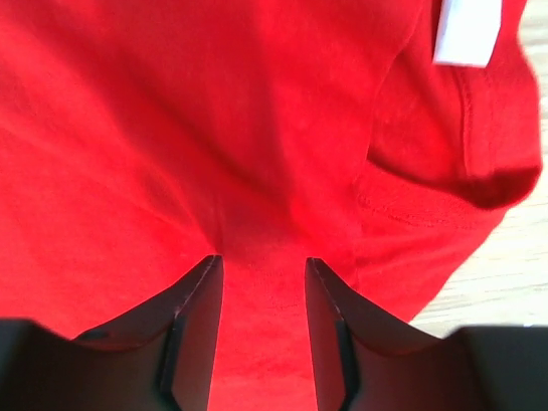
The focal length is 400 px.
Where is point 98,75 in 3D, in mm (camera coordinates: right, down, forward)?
(-57, -42, 126)

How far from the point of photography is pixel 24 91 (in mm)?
127

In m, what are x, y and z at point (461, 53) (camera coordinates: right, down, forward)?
(0.060, -0.049, 0.127)

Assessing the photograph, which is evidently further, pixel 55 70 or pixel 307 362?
pixel 307 362

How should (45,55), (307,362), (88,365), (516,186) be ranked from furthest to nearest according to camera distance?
(307,362), (516,186), (45,55), (88,365)

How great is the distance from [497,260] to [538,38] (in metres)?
0.115

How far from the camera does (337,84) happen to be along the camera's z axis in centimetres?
14.2

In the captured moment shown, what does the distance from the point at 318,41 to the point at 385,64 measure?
0.025 m

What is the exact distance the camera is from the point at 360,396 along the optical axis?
0.059m

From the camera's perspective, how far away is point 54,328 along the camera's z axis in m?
0.199

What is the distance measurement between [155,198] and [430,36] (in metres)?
0.115

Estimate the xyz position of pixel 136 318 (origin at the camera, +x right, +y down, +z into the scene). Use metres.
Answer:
(-0.030, 0.024, 0.083)

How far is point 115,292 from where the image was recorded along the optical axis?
19.0cm

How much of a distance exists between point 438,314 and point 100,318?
0.190 metres

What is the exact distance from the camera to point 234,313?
20.4cm

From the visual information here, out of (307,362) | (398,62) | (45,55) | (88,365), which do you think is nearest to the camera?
(88,365)

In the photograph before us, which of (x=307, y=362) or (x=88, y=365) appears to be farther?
(x=307, y=362)

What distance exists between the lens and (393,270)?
19.9 centimetres

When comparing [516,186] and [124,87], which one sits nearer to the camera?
[124,87]

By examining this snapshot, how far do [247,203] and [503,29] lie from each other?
0.361 ft

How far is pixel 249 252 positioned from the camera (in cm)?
17.8

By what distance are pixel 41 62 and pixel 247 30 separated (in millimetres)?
65

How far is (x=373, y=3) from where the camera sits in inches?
4.86
